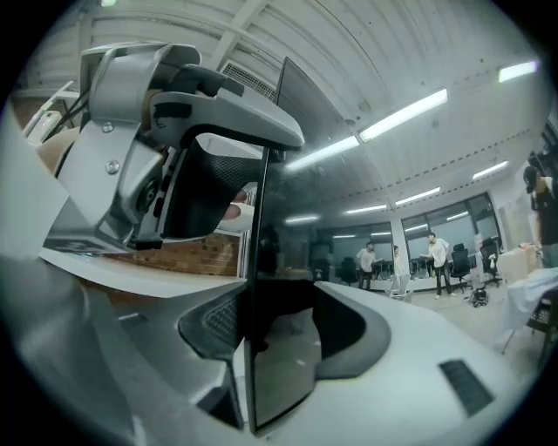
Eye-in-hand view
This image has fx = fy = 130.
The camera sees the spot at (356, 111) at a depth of 126.8 cm.
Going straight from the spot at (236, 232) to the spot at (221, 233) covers 14.2 cm.
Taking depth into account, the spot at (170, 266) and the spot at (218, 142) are 101.1 cm apart.
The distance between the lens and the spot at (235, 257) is 121.5 cm.
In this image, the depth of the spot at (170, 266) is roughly 83.8 cm.
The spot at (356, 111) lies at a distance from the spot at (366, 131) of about 41.8 cm.
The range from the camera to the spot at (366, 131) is 114.7 cm.
